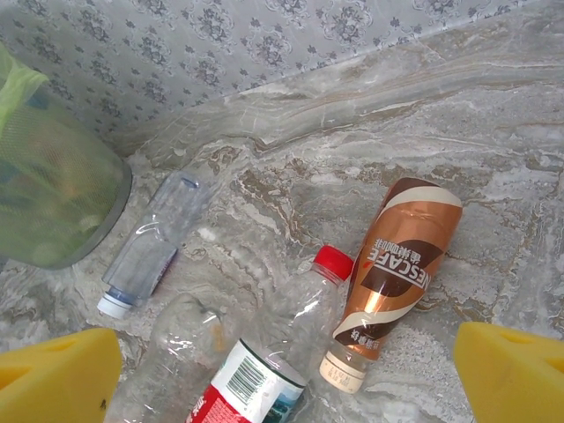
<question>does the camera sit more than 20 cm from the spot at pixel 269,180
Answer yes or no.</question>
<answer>Yes</answer>
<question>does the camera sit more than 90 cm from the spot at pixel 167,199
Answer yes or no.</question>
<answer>No</answer>
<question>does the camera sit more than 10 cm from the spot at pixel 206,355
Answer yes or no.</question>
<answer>Yes</answer>
